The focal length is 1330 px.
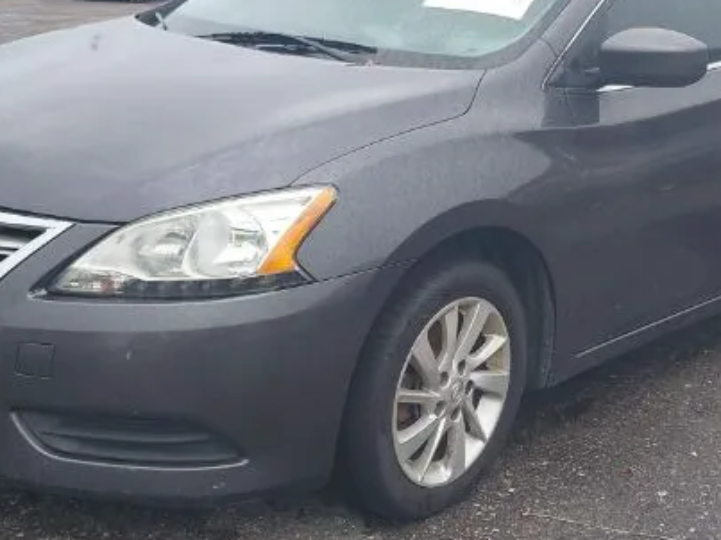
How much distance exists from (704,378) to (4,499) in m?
2.35

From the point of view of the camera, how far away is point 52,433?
3048 mm

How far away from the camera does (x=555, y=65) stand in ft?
12.1

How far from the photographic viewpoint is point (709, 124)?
4.10m

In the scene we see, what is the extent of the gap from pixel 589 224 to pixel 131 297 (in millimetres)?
1386

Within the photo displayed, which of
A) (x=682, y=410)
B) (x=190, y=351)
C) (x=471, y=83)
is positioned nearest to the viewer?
(x=190, y=351)

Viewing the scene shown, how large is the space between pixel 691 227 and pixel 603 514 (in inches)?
40.5

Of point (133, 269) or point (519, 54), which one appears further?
point (519, 54)

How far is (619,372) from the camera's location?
455 centimetres

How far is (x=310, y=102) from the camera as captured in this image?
11.0 feet

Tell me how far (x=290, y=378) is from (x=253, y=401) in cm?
10

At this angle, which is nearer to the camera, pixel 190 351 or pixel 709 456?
pixel 190 351

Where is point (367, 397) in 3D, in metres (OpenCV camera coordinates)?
(0.02, 0.31, 3.19)

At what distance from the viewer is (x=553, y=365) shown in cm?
380

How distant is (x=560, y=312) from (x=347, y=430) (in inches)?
32.4

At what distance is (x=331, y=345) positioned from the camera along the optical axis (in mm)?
3065

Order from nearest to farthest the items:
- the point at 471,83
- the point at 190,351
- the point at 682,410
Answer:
the point at 190,351 → the point at 471,83 → the point at 682,410

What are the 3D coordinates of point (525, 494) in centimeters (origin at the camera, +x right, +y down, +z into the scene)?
(45, 62, 366)

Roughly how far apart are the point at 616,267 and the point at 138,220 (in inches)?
59.8

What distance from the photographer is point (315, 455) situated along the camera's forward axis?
10.4 feet

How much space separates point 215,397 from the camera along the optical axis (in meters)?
2.97

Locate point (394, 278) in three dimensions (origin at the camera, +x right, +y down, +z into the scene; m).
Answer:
(0.08, 0.02, 3.16)

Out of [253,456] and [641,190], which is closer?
[253,456]
